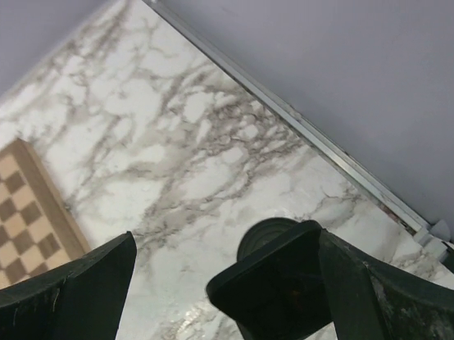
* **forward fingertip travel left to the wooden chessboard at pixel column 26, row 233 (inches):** 7.3
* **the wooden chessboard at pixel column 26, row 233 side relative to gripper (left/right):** left
